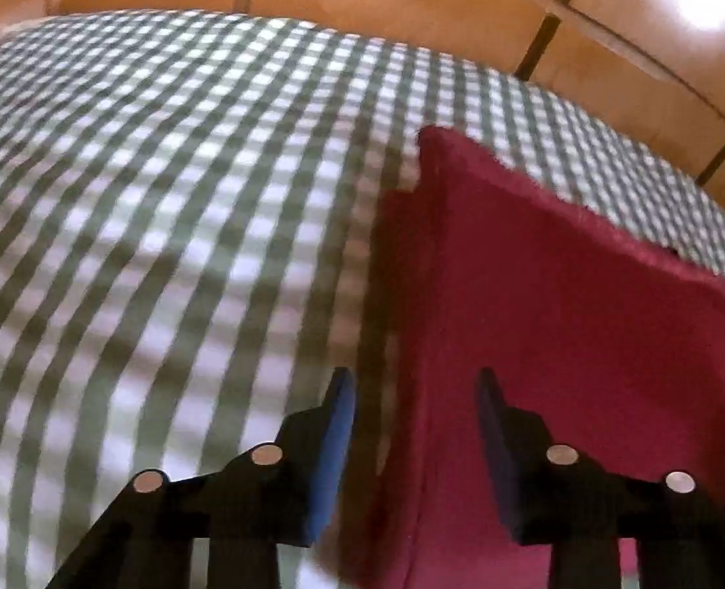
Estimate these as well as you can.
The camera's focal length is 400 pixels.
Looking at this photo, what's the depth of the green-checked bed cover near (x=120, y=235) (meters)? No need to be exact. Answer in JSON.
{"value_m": 0.20}
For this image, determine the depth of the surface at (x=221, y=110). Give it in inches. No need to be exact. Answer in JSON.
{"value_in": 11}
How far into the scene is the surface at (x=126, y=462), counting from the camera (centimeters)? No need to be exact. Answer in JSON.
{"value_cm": 13}
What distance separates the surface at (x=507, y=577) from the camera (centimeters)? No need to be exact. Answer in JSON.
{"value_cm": 13}
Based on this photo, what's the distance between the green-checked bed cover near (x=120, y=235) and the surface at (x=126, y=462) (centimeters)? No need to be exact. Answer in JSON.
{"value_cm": 13}
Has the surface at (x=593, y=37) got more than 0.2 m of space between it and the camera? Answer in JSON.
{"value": true}
